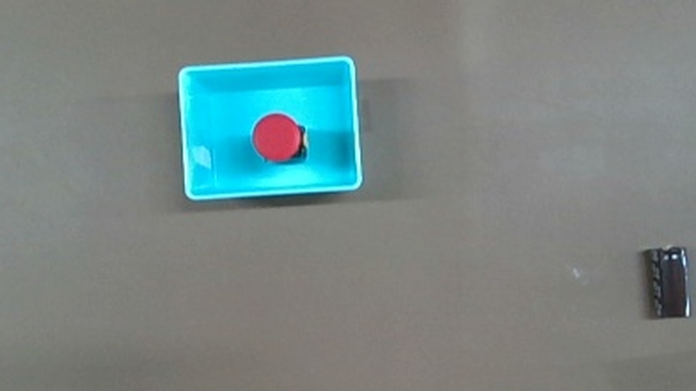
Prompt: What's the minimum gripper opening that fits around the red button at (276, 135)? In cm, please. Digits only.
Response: 4.0

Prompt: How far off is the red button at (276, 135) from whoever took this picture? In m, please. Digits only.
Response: 0.547

